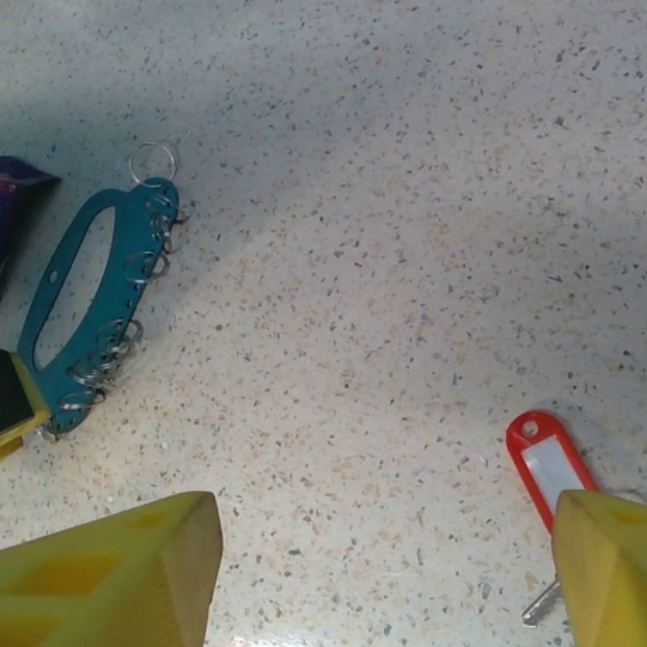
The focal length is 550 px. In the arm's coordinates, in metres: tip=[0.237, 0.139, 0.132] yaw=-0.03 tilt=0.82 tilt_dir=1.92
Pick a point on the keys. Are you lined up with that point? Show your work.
Keys: at (545, 464)
Spot straight below the gripper: (508, 498)
Offset right in the picture ~ 0.014 m
Offset up in the picture ~ 0.011 m
Picture right, in the arm's axes = (cos(yaw), sin(yaw)) = (cos(-0.03), sin(-0.03)) = (1.000, -0.030)
Picture up, in the arm's axes = (-sin(yaw), cos(yaw)) = (0.030, 1.000)
Move = offset right * picture right + offset up * picture up = 0.014 * (1.000, -0.030) + 0.011 * (0.030, 1.000) = (0.014, 0.011) m
Goal = tip + move = (0.237, 0.139) + (0.014, 0.011) = (0.251, 0.150) m
Length of the move = sqrt(0.014**2 + 0.011**2) = 0.018 m
Lined up (within 0.02 m)? 0.018 < 0.02, so yes
